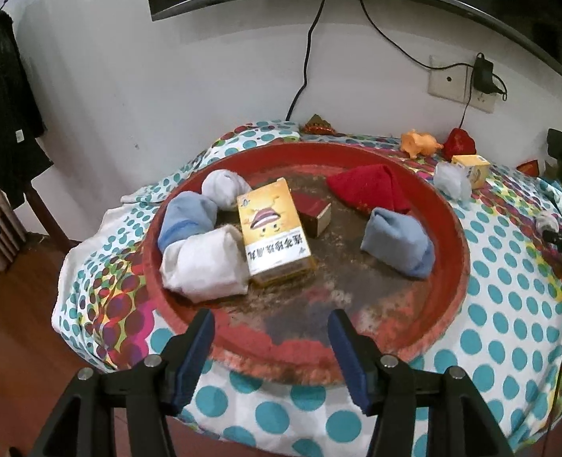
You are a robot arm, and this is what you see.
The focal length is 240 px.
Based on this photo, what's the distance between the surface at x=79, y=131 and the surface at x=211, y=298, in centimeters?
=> Around 84 centimeters, point to point.
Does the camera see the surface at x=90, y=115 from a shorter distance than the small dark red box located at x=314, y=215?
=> No
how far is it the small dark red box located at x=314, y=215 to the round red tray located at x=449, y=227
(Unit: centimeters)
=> The distance is about 15 centimeters.
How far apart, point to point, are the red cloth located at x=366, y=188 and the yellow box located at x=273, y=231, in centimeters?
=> It comes to 12 centimeters.
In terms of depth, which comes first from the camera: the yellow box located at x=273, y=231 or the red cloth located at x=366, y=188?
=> It's the yellow box.
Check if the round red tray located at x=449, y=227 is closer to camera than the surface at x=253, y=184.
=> Yes
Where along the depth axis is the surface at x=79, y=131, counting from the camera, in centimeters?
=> About 57 centimeters from the camera.
